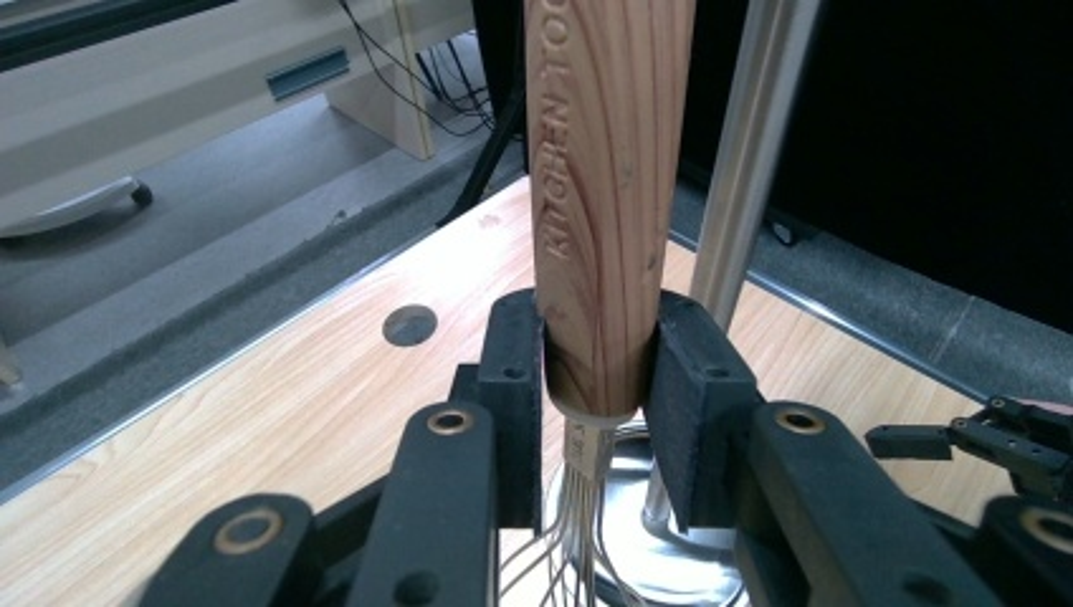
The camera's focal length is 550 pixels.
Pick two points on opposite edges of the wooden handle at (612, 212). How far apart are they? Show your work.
Real size ≈ 2.0 cm
Edge pixels: (535, 212), (666, 212)
Size in the image = 666 − 535 = 131 px
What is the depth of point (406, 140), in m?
1.667
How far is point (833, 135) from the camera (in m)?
1.094
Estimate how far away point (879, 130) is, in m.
1.032
